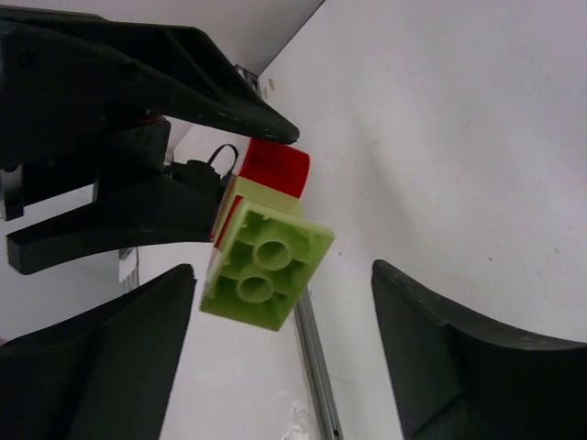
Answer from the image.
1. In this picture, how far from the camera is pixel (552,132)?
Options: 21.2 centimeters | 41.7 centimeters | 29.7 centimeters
29.7 centimeters
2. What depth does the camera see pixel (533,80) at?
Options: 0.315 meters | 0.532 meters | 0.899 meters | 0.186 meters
0.315 meters
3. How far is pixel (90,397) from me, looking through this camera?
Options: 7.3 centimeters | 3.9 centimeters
7.3 centimeters
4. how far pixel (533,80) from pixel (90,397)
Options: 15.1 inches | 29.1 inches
15.1 inches
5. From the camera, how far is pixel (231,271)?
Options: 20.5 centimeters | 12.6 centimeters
12.6 centimeters
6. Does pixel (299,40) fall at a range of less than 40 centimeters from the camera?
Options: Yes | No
No
